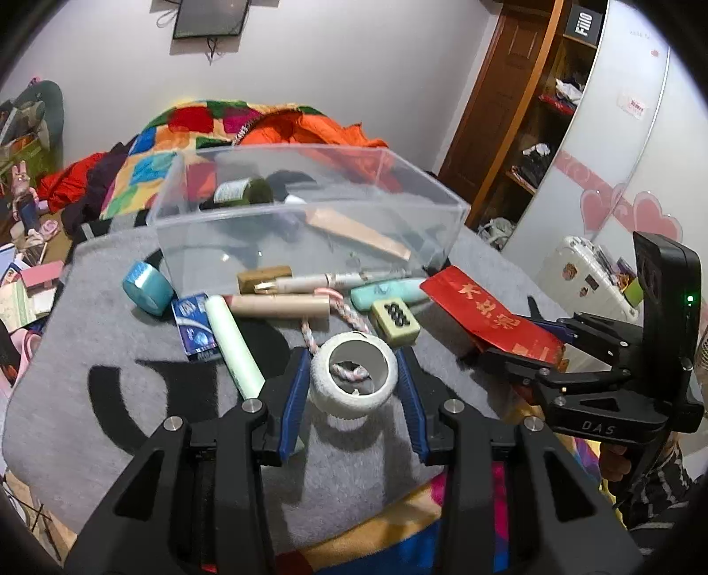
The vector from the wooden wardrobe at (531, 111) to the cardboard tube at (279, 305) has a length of 154 cm.
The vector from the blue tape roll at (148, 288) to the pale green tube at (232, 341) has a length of 7 cm.
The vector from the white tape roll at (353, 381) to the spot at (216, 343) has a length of 9 cm.
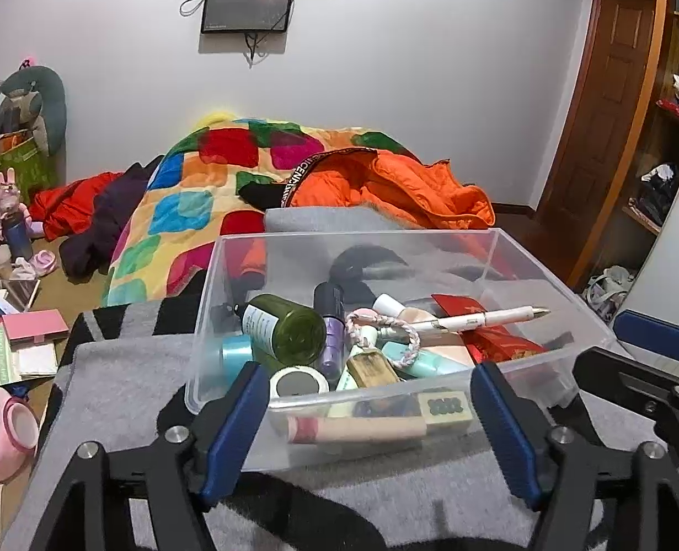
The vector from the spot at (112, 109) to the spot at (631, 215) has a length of 246 cm.
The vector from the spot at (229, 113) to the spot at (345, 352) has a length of 161 cm.
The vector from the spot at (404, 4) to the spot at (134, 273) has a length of 172 cm.
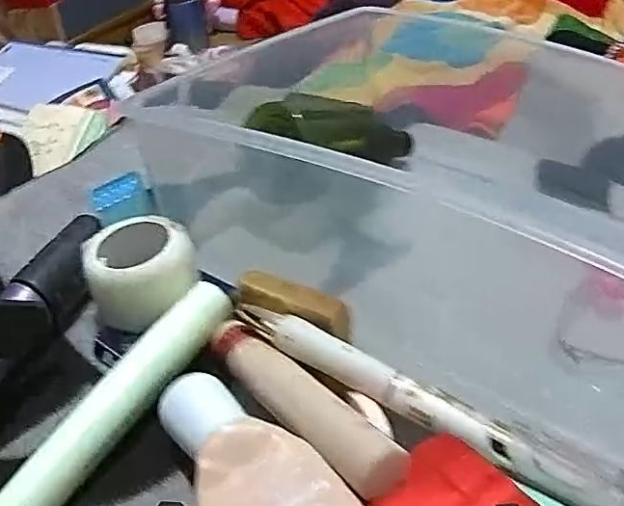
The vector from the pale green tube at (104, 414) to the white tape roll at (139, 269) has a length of 5 cm.
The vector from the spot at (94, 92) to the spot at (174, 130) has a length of 75 cm.
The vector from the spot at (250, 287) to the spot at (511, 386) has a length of 9 cm.
